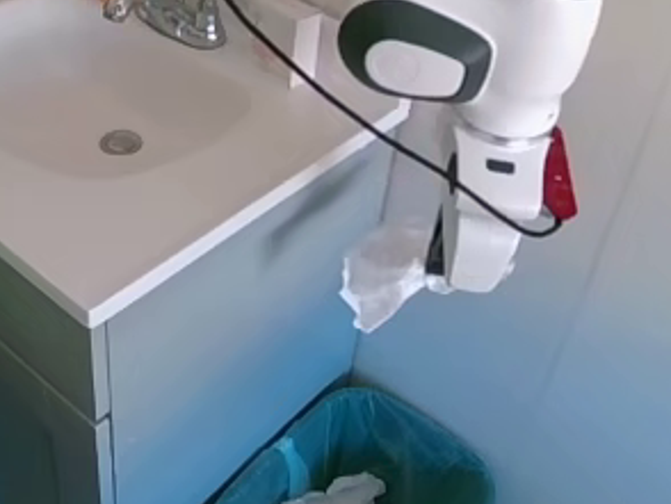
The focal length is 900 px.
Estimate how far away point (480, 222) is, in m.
0.662
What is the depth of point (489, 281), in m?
0.685
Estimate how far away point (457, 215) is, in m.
0.666
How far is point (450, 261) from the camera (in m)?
0.682
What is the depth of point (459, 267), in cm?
68.3
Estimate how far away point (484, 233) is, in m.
0.662
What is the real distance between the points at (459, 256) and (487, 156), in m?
0.079
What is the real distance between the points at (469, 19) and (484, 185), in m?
0.126
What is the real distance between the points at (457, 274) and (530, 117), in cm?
13.2
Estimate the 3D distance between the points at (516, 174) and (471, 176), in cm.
3.4
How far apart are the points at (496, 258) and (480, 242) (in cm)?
1.9
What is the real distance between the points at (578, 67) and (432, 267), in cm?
26.3
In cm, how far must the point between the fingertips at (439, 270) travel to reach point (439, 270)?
1.5
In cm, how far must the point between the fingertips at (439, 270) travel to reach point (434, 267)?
1.9
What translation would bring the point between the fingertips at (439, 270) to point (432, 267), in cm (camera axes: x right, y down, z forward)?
-1.0, -0.4, -1.6
